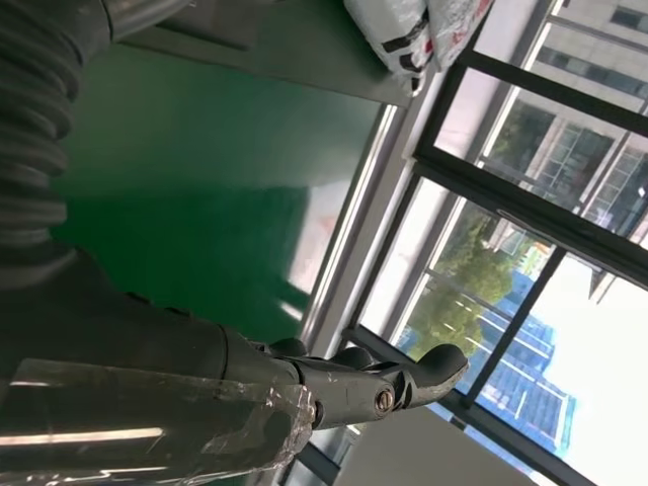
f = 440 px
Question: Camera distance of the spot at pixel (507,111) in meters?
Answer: 2.21 m.

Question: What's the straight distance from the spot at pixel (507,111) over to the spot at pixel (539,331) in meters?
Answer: 1.20 m.

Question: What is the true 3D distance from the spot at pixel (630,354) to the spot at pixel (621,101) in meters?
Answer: 1.26 m.

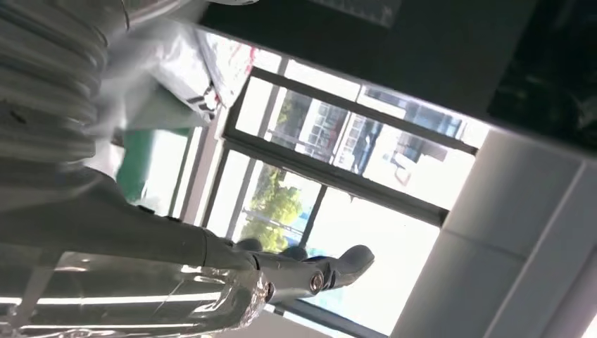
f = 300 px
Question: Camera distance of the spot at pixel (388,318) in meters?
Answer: 2.71 m.

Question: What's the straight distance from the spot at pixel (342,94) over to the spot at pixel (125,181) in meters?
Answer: 2.10 m.

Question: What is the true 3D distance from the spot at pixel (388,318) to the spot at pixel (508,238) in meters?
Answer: 1.22 m.

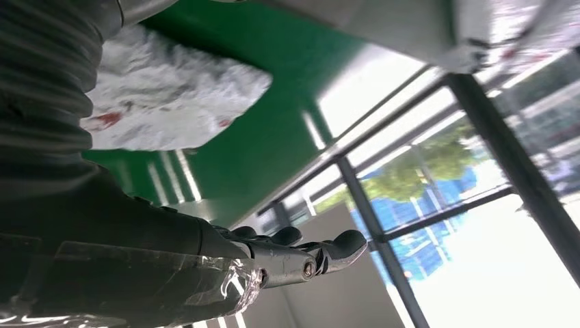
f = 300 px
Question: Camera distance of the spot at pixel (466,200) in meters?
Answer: 2.16 m.

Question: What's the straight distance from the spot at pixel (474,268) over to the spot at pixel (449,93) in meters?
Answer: 1.32 m.

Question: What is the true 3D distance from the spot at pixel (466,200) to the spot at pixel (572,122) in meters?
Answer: 0.77 m.

